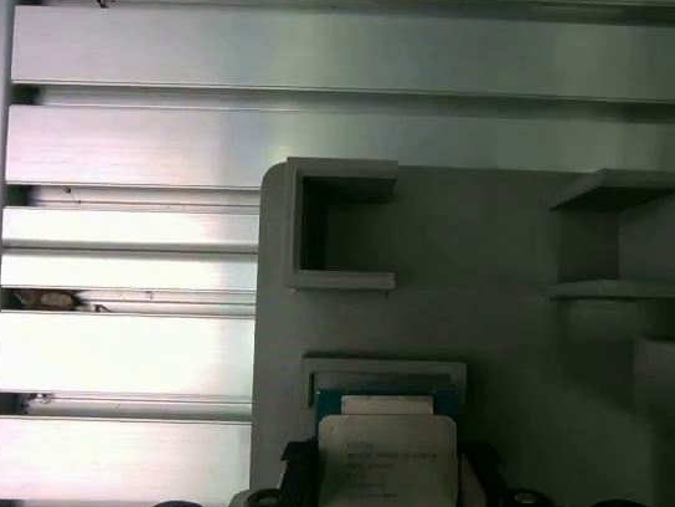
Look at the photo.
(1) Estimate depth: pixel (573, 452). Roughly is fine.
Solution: 174 mm
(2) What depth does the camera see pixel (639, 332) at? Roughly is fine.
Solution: 176 mm
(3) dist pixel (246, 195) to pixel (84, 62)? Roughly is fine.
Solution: 83 mm
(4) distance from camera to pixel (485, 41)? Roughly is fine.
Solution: 193 mm
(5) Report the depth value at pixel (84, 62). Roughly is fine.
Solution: 198 mm
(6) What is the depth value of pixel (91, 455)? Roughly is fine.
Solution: 185 mm
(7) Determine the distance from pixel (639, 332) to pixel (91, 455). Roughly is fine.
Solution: 211 mm
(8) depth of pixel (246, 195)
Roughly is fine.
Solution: 192 mm
